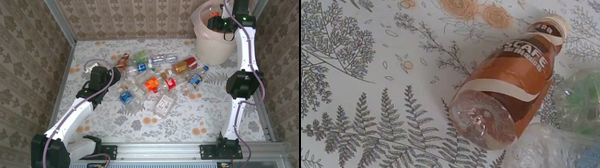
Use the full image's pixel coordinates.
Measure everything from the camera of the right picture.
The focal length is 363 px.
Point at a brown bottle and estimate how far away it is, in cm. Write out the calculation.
Pixel: (507, 82)
Edges: (488, 58), (543, 101)
Size in pixels = sqrt((543 - 488)^2 + (101 - 58)^2) = 70 px
True size ≈ 5.3 cm
Distance = focal length * true size / size in pixels = 363 * 5.3 / 70 = 27.5 cm
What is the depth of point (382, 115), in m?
0.28
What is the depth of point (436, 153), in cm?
28.2
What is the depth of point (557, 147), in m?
0.25
